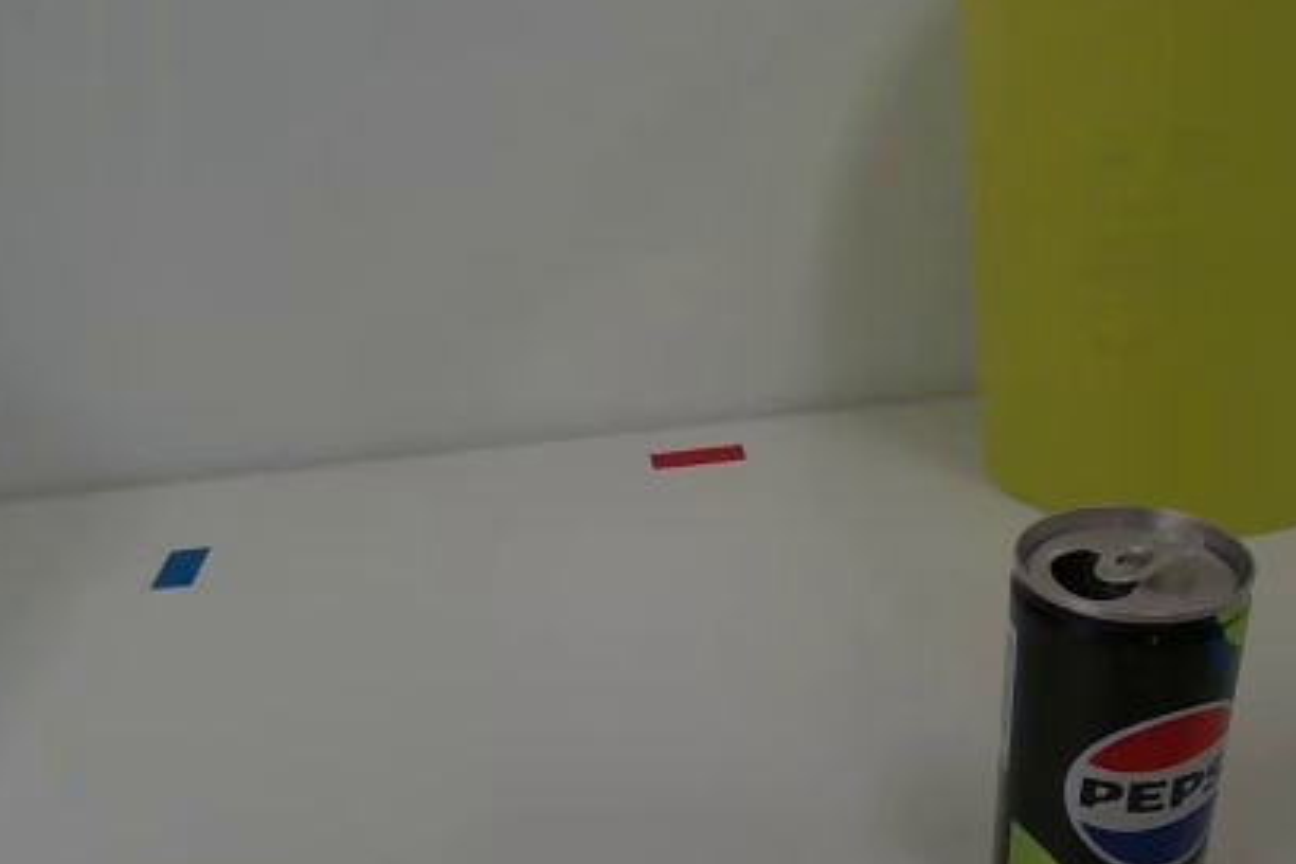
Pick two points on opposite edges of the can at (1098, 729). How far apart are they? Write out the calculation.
Real span ≈ 4.8 cm
Opposite edges: (1007, 724), (1223, 738)
Span in pixels = √((1223 − 1007)² + (738 − 724)²) = 216 px
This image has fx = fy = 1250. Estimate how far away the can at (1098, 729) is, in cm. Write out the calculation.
Depth = focal length × real span ÷ span in pixels = 1250 × 4.8 ÷ 216 = 27.8 cm
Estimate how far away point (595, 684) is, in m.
0.455
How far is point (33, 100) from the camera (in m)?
0.560
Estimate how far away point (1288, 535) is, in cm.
49.6
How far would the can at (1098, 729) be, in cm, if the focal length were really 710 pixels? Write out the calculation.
Depth = focal length × real span ÷ span in pixels = 710 × 4.8 ÷ 216 = 15.8 cm
